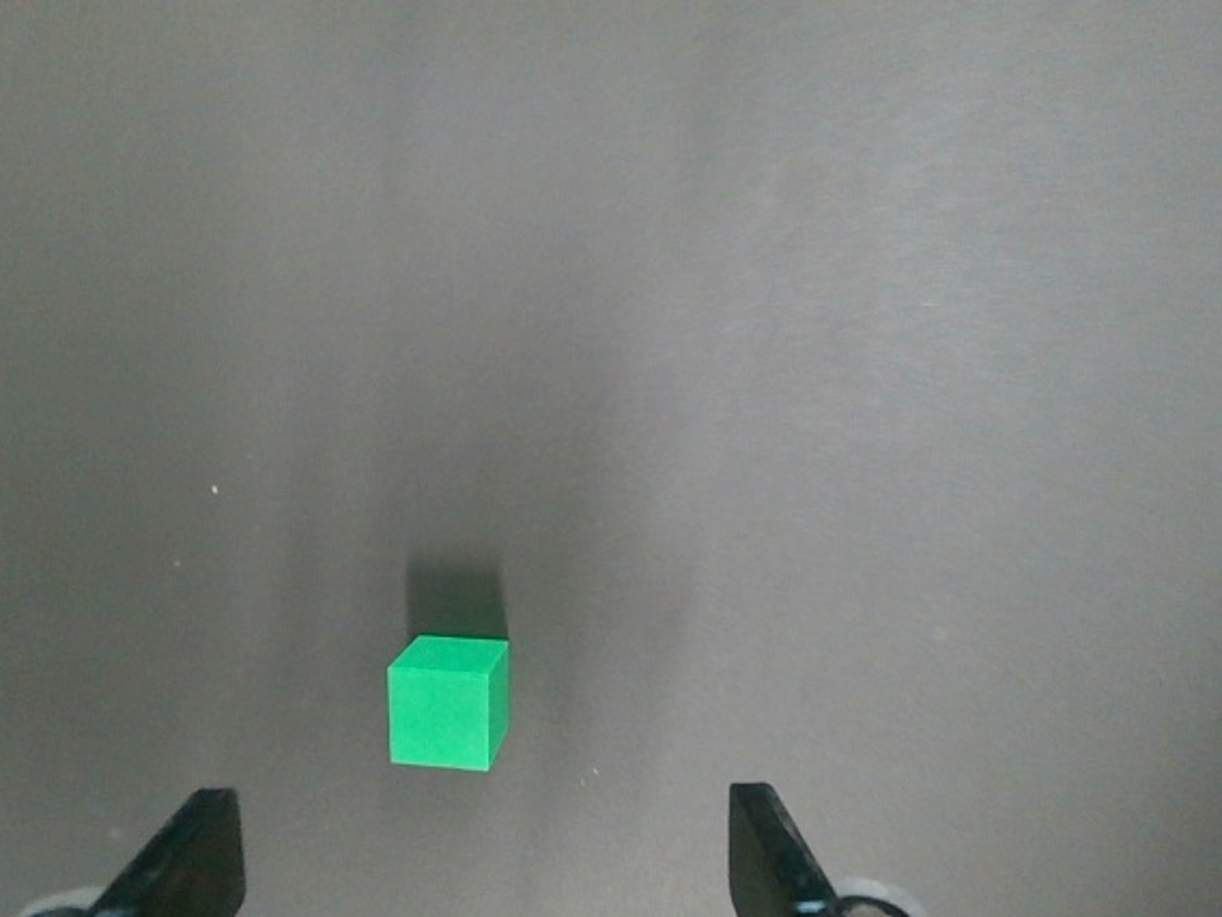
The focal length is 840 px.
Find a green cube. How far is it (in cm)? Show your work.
Pixel: (450, 683)
Edges: (448, 638), (448, 767)
Apparent size = 767 - 638 = 129 px
Actual size ≈ 4.5 cm
Depth = focal length · actual size / apparent size = 840 · 4.5 / 129 = 29.3 cm
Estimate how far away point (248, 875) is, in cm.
34.4
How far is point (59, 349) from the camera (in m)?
0.31
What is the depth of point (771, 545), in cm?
28.3
